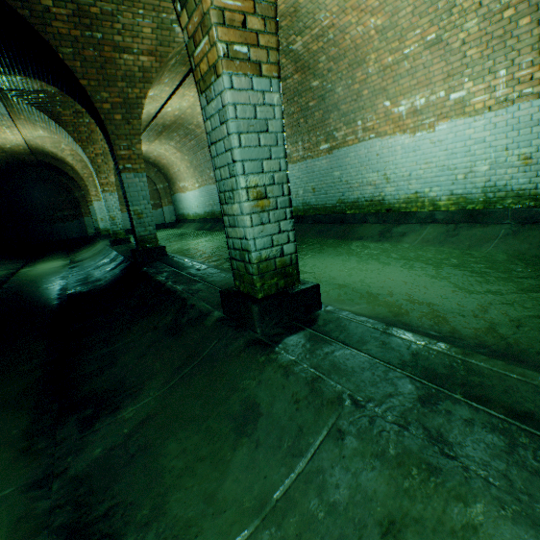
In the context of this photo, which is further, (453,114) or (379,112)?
(379,112)

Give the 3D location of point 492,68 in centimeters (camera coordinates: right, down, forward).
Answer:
(347, -314, 469)

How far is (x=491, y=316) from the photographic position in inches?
121

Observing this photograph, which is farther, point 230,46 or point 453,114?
point 453,114

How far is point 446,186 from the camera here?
579 centimetres

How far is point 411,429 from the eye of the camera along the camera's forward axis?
1264mm

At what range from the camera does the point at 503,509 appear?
3.06 ft

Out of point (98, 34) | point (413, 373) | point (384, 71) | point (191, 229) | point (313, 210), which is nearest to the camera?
point (413, 373)

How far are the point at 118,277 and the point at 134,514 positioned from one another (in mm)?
5383

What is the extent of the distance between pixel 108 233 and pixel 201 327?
47.1ft

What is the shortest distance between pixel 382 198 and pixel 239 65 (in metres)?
5.74

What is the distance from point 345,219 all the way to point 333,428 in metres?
7.11

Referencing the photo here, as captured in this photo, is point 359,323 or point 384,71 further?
point 384,71

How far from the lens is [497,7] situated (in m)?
4.30

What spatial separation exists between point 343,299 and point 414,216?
12.4 feet

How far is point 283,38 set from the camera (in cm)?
647

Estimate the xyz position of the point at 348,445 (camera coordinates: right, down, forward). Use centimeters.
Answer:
(33, 73, 131)

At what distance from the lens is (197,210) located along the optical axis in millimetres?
17393

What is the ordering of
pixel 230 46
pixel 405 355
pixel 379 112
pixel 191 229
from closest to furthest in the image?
pixel 405 355
pixel 230 46
pixel 379 112
pixel 191 229

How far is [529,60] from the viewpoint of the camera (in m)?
4.32

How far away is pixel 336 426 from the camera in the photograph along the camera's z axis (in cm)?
140

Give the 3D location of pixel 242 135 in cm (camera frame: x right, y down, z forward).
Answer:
(-19, -94, 210)

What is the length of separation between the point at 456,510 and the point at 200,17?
111 inches
